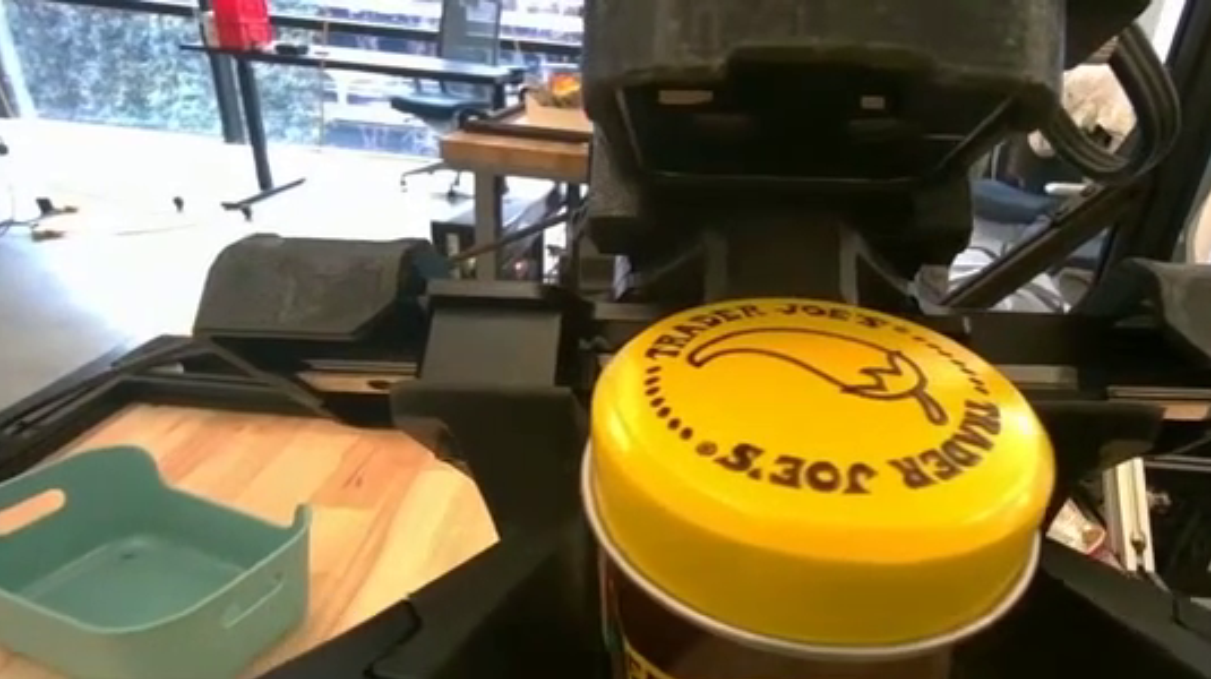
Measured across, the yellow lid @ column 825, row 456 comes to 4.3 centimetres.
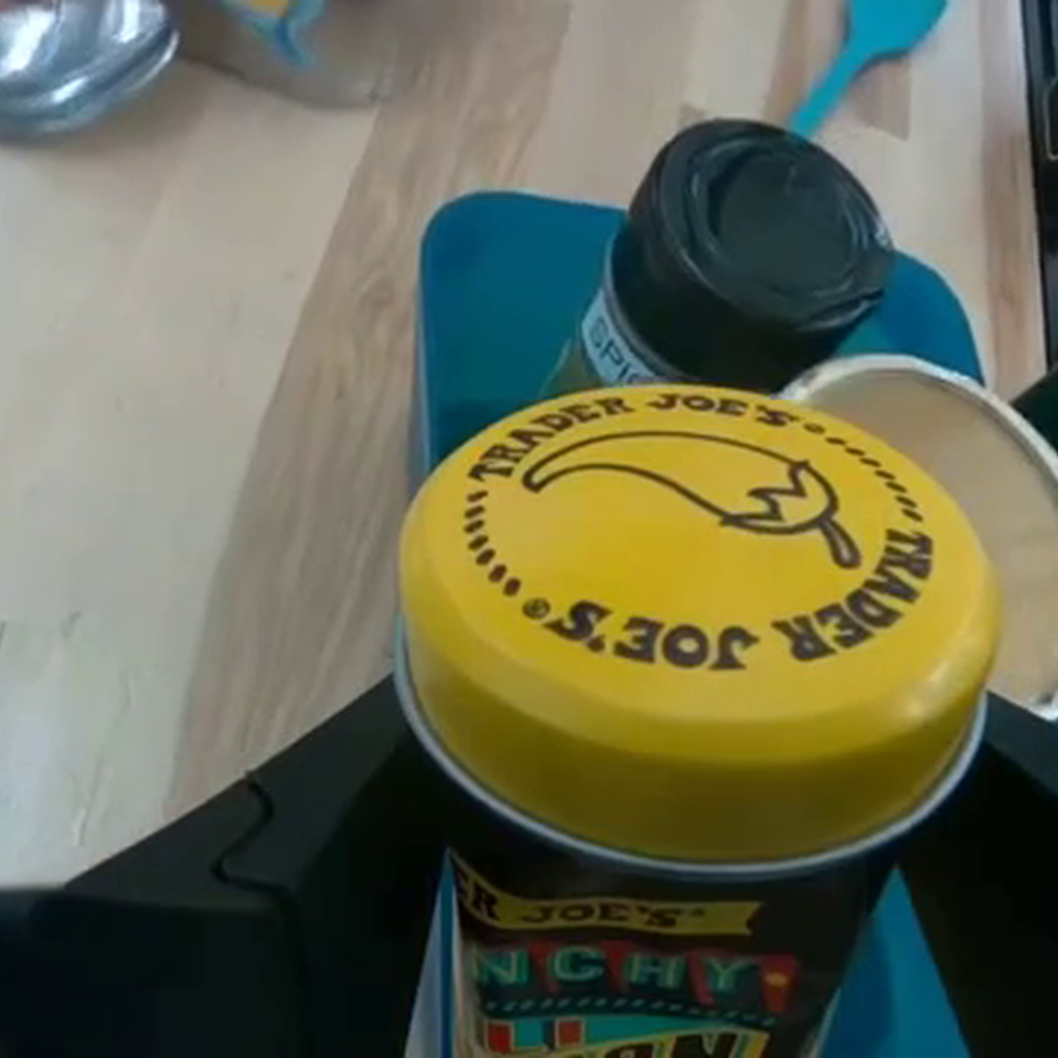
Measured across, the black lid @ column 753, row 254 comes to 4.6 centimetres.
